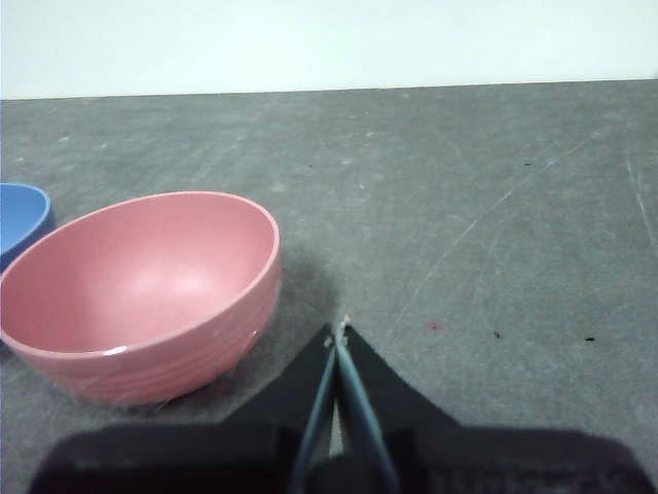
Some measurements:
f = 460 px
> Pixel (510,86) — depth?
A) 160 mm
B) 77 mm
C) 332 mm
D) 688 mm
D) 688 mm
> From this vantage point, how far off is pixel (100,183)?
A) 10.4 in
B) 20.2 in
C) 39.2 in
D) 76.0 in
B) 20.2 in
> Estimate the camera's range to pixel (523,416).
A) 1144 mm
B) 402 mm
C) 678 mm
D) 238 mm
D) 238 mm
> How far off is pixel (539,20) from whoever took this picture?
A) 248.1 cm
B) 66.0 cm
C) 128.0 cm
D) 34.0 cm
B) 66.0 cm
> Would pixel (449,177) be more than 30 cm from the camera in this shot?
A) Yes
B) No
A) Yes
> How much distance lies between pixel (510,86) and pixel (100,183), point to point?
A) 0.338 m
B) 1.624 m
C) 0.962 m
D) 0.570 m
D) 0.570 m
